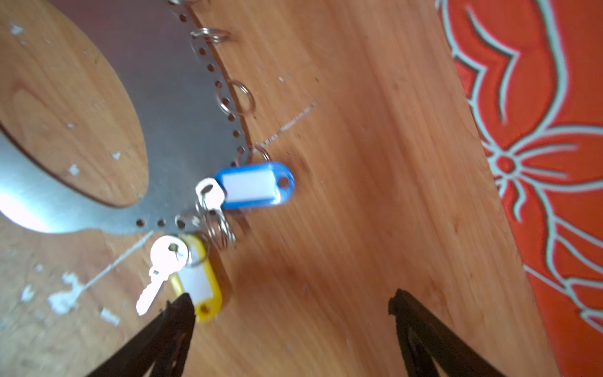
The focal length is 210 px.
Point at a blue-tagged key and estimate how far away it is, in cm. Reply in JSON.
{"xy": [256, 185], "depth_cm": 12.3}
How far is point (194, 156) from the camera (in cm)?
12.7
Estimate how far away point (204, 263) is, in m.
0.12
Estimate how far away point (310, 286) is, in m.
0.15
